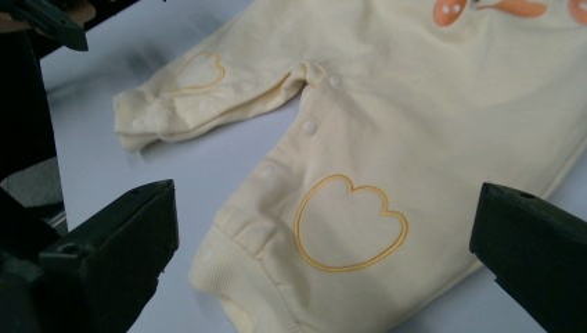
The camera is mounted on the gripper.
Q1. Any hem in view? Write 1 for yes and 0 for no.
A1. 1

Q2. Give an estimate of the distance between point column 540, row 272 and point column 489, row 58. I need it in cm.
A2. roughly 20.4cm

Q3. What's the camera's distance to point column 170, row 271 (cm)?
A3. Its depth is about 19.8cm.

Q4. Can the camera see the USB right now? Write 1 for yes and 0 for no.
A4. 0

